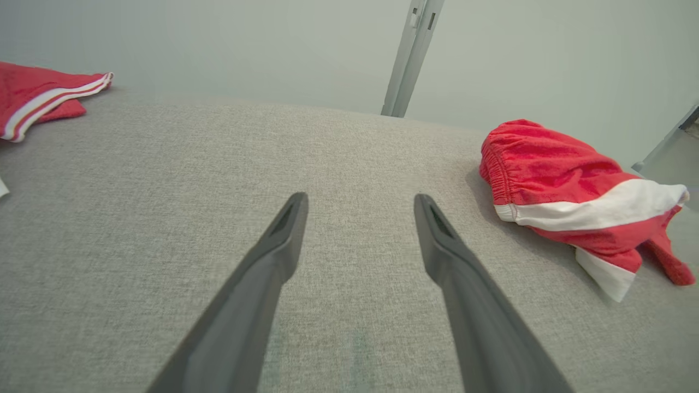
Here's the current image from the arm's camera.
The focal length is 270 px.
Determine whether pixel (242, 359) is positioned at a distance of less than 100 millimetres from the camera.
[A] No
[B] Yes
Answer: B
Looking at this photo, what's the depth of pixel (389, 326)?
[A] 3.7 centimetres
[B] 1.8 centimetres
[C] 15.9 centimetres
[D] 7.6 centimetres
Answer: C
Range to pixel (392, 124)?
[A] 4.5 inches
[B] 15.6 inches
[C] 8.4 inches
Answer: B
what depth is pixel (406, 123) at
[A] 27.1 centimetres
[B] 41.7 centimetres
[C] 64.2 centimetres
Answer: B
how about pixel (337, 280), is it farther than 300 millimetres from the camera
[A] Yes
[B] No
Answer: B
